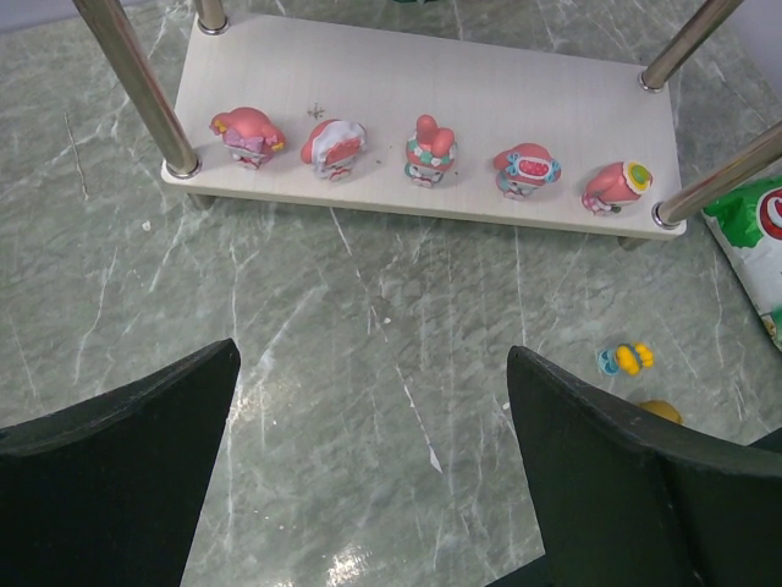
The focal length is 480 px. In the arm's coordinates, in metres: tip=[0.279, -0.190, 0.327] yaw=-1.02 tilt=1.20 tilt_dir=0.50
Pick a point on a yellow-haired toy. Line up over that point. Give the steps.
Yellow-haired toy: pixel (633, 357)
Spot straight below the gripper: (338, 418)
Offset right in the picture ≈ 0.271 m
Offset up in the picture ≈ 0.057 m
Picture right, in the arm's axes = (cos(yaw), sin(yaw)) = (cos(-1.02), sin(-1.02)) = (0.523, -0.852)
Picture up, in the arm's axes = (-sin(yaw), cos(yaw)) = (0.852, 0.523)
Move = offset right * picture right + offset up * picture up = 0.271 * (0.523, -0.852) + 0.057 * (0.852, 0.523) = (0.190, -0.201) m
New position = tip + move = (0.279, -0.190) + (0.190, -0.201) = (0.469, -0.391) m
Length of the move = sqrt(0.190^2 + (-0.201)^2) = 0.277 m
Lined up before moving (within 0.02 m)? 0.277 >= 0.02, so no
